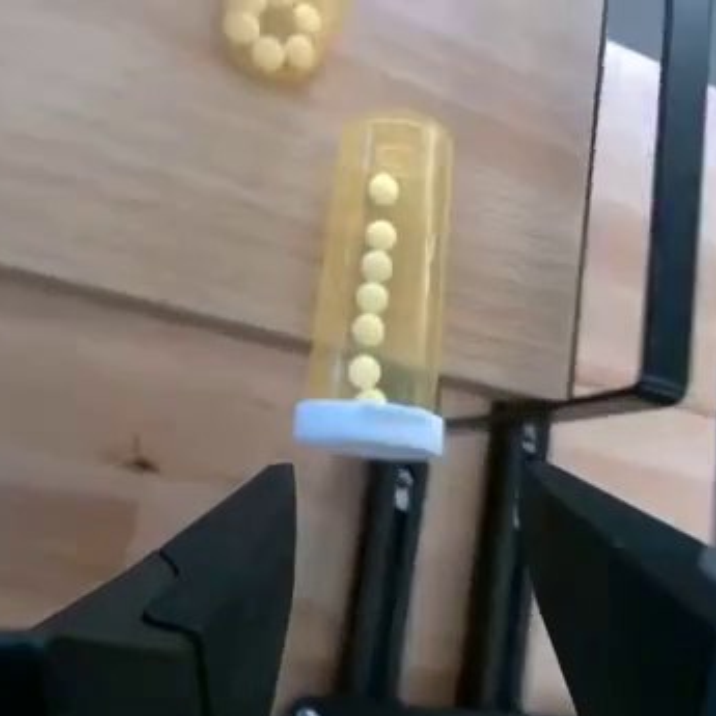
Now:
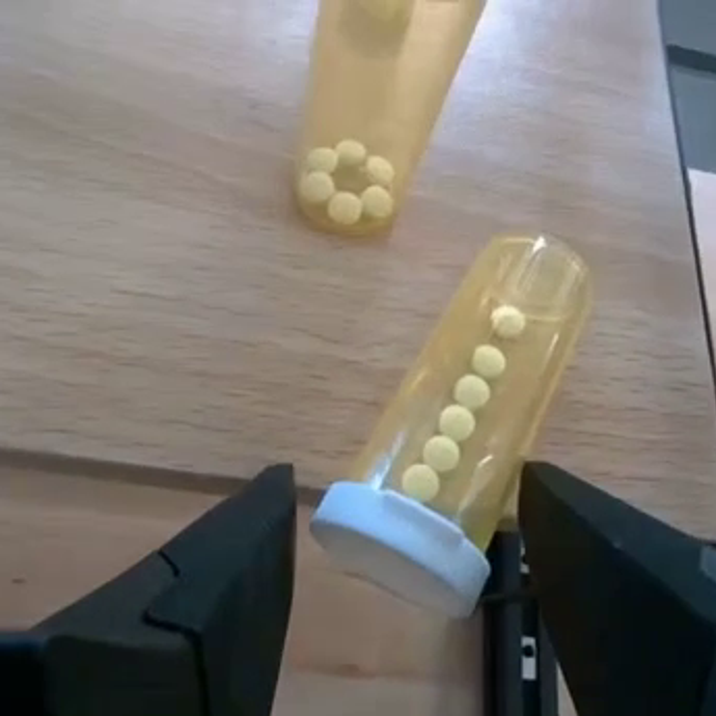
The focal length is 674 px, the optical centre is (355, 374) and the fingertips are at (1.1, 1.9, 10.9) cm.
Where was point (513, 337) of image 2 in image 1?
[389, 203]
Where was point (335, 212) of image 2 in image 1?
[257, 57]
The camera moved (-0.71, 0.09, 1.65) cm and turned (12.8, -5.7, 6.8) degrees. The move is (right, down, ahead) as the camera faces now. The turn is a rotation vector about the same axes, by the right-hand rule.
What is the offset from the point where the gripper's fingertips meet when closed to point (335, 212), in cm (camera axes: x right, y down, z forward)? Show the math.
Match in image 1: (257, 57)
Lens distortion: small
Without the rotation = (257, 57) rotated by (-12.8, 5.7, -6.8) degrees = (304, 237)
Shift in x = 304 - 335 = -31 px
Pixels from centre = 304 - 355 = -51 px
Depth = (focal length × move right - pixels from centre × move ahead) / shift = (674 × (-0.71) - (-51) × 1.65) / (-31) = (-478.54 - (-84.15)) / (-31) = -394.39 / (-31) = 12.7 cm
Right of the camera = (x - centre x) × depth / focal length = (335 - 355) × 12.7 / 674 = -0.4 cm
Down from the camera = (y - centre y) × depth / focal length = (212 - 374) × 12.7 / 674 = -3.1 cm
From the fingertips = (right, down, depth) - fingertips = (-0.4, -3.1, 12.7) - (1.1, 1.9, 10.9) = (-1.5, -5.0, 1.8) cm
Between the fingers? no
